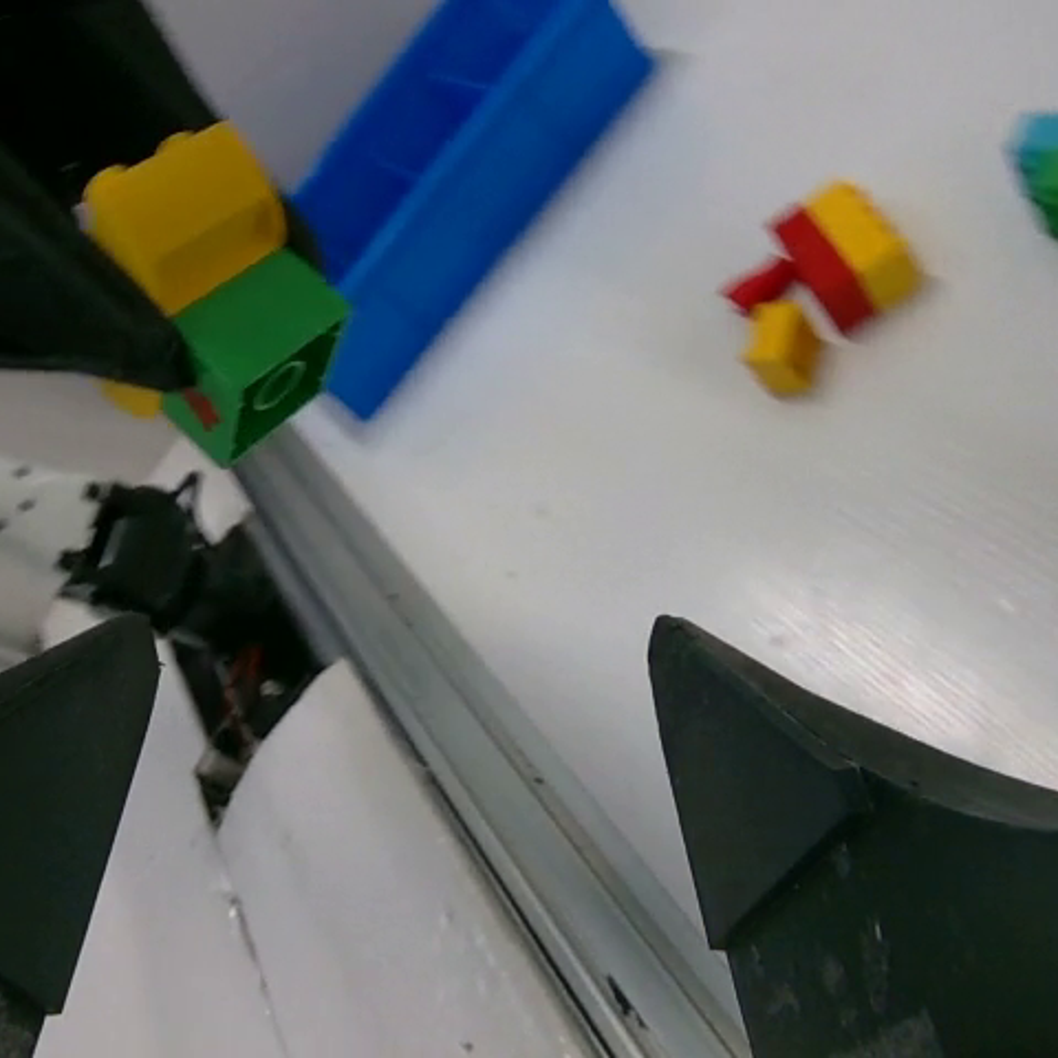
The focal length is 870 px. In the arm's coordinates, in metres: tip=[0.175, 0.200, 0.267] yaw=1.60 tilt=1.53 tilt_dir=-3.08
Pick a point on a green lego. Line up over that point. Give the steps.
Green lego: pixel (265, 331)
Where the gripper would land: (877, 907)
Offset right in the image ≈ -0.005 m
Offset up in the image ≈ 0.051 m
Image right, in the arm's axes = (cos(yaw), sin(yaw)) = (cos(1.60), sin(1.60)) = (-0.029, 1.000)
Image up, in the arm's axes = (-sin(yaw), cos(yaw)) = (-1.000, -0.029)
Move = offset right · image right + offset up · image up = -0.005 · (-0.029, 1.000) + 0.051 · (-1.000, -0.029) = (-0.051, -0.006) m
Target = tip + move = (0.175, 0.200) + (-0.051, -0.006) = (0.124, 0.194) m
Distance to move = √((-0.051)² + (-0.006)²) = 0.051 m
Lined up already (within 0.02 m)? 0.051 ≥ 0.02, so no
